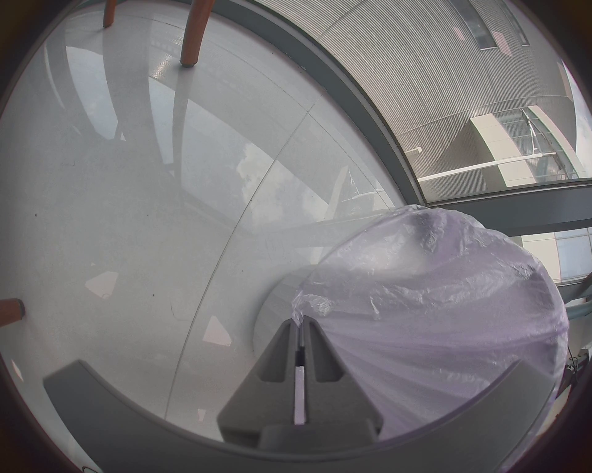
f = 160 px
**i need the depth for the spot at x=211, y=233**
147 millimetres

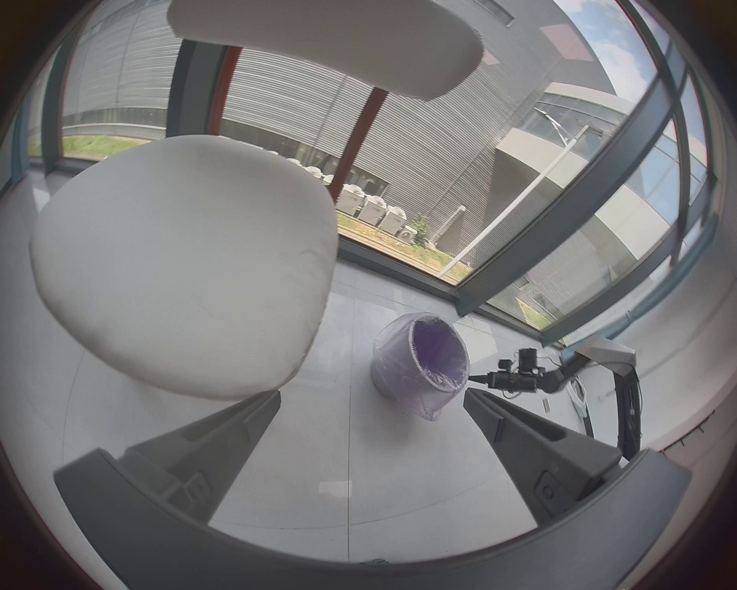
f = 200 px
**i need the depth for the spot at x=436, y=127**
515 millimetres

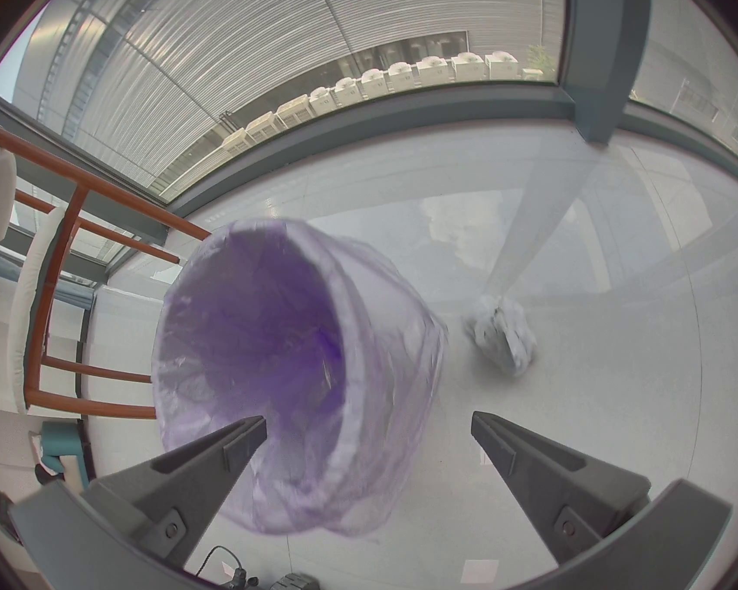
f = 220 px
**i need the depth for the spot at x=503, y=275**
302 millimetres

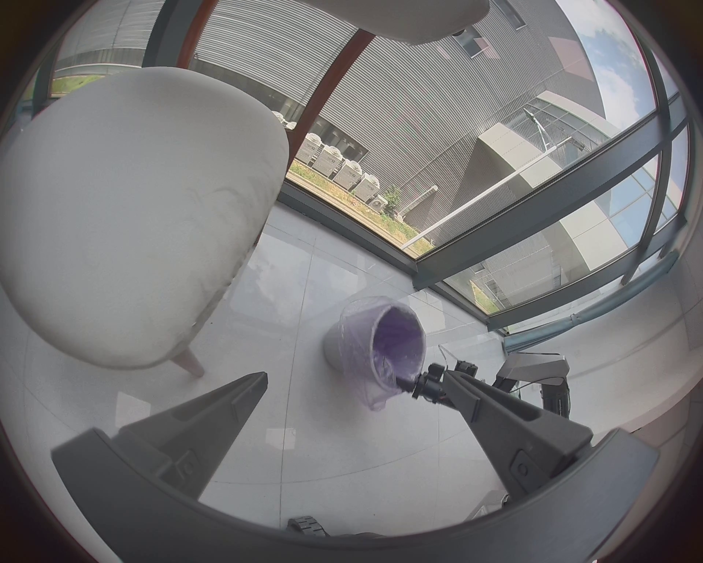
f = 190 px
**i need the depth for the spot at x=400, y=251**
1027 millimetres

